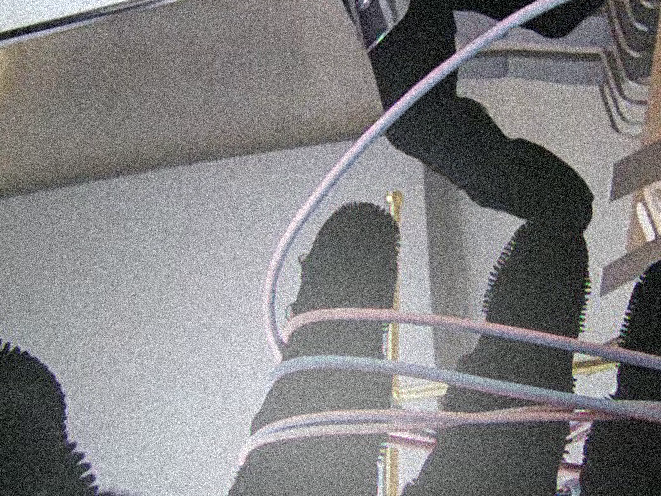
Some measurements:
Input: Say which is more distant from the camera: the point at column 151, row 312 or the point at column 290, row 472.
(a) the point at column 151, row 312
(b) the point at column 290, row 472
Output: a
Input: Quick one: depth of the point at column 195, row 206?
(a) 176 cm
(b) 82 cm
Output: b
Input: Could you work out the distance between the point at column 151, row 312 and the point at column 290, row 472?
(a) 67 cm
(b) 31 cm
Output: a
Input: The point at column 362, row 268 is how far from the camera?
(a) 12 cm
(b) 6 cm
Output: a
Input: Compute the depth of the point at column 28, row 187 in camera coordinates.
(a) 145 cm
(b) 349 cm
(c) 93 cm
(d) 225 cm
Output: c
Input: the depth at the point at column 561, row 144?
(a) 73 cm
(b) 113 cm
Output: a
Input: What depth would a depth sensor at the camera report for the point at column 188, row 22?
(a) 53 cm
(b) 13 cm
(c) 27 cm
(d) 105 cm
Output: d
